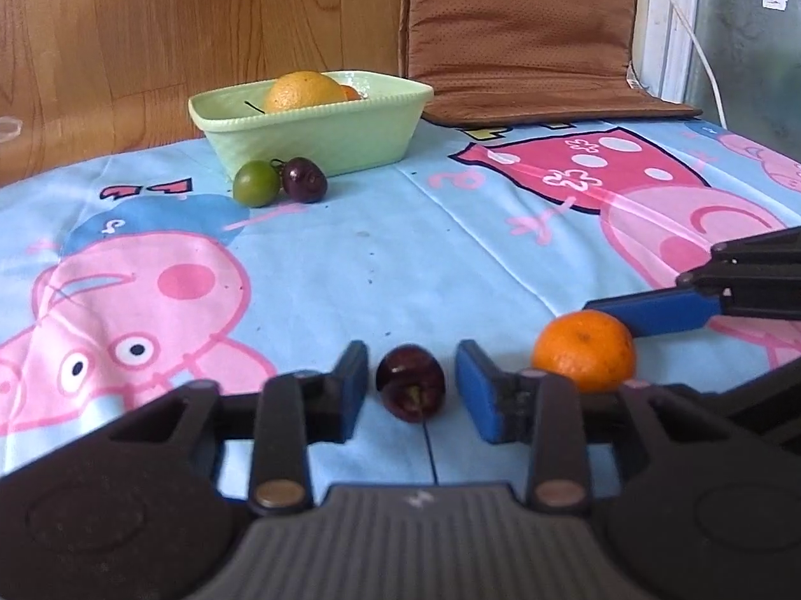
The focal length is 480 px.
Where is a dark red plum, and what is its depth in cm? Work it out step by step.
Position in the image: (410, 382)
Edges: (393, 349), (429, 419)
Apparent span = sqrt((429 - 393)**2 + (419 - 349)**2) = 79 px
Actual span ~ 2.6 cm
Distance = focal length * actual span / apparent span = 480 * 2.6 / 79 = 15.8 cm
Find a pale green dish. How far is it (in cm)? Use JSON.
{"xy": [312, 129], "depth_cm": 29.4}
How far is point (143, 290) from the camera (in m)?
0.208
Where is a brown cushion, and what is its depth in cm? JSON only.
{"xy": [519, 21], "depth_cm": 54.9}
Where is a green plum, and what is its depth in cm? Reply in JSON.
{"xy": [256, 183], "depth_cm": 27.8}
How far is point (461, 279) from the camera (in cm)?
22.4
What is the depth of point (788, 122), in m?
0.498
